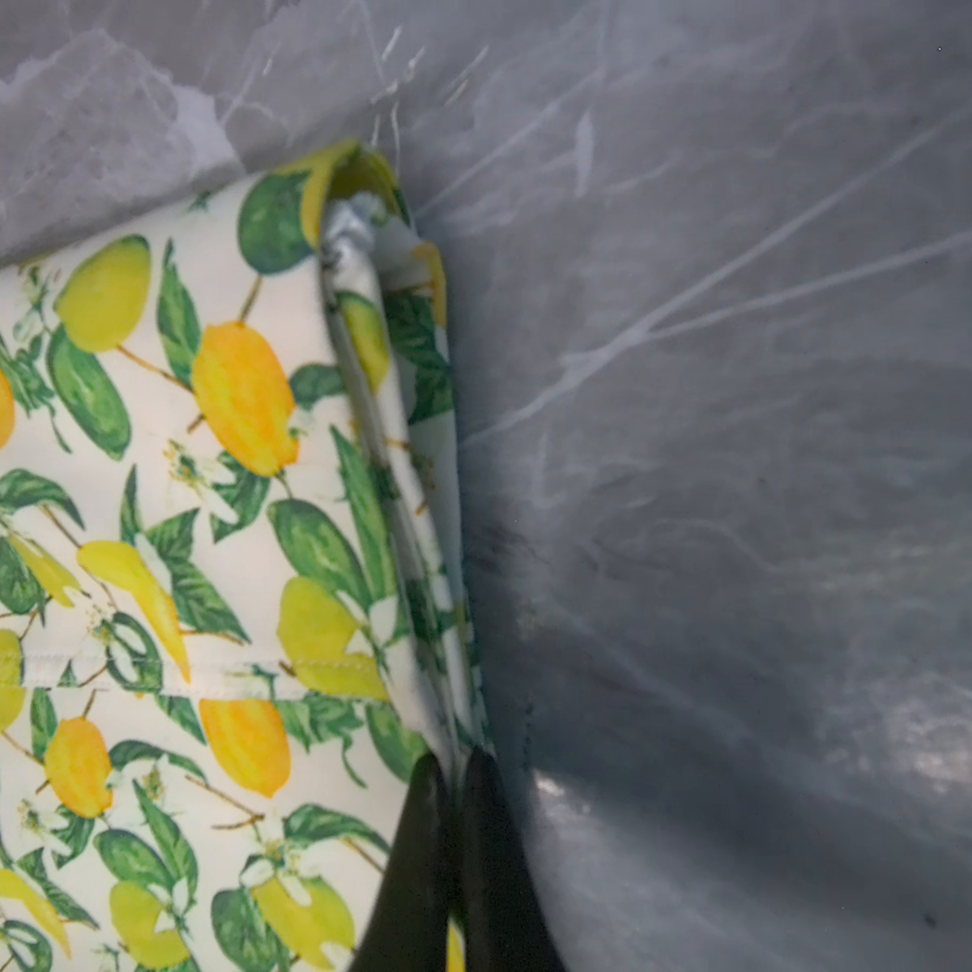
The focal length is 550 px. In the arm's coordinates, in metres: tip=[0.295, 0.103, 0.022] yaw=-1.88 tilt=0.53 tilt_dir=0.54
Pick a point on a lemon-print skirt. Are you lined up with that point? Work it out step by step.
Lemon-print skirt: at (78, 541)
Going straight down, the gripper lands at: (486, 746)
Gap right in the picture ≈ -0.090 m
Gap up in the picture ≈ 0.033 m
Picture right, in the arm's axes = (cos(yaw), sin(yaw)) = (cos(-1.88), sin(-1.88)) = (-0.304, -0.953)
Picture up, in the arm's axes = (-sin(yaw), cos(yaw)) = (0.953, -0.304)
Move = gap right · picture right + gap up · picture up = -0.090 · (-0.304, -0.953) + 0.033 · (0.953, -0.304) = (0.059, 0.076) m
New position = tip + move = (0.295, 0.103) + (0.059, 0.076) = (0.354, 0.179) m
Distance to move = √(0.059² + 0.076²) = 0.096 m
Lined up (within 0.02 m)? 0.096 ≥ 0.02, so no
